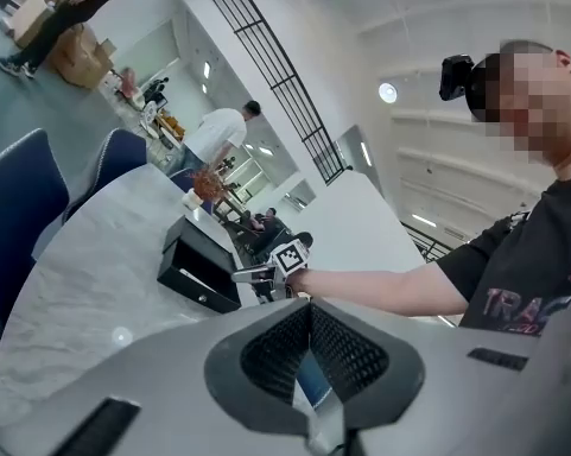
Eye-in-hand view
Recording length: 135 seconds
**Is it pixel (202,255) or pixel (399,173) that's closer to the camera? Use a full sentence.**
Comparing pixel (202,255) and pixel (399,173), the smaller distance from the camera belongs to pixel (202,255).

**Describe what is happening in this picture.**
A person in a black T-shirt with a device strapped to their head reaches toward an open black box on a table, while other people are in the large room behind.

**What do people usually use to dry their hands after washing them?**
A towel

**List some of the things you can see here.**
Table, blue chairs, black box, gripper, people, cardboard boxes, railing, ceiling lights

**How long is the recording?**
The recording is 135 seconds long.

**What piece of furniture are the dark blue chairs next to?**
A round table

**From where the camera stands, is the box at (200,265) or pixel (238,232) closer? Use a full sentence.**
In this photo, of the box at (200,265) and pixel (238,232), the one closer to the camera is the box at (200,265).

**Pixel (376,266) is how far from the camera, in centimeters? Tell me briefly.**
Along the camera's viewing axis, pixel (376,266) is 274 cm out.

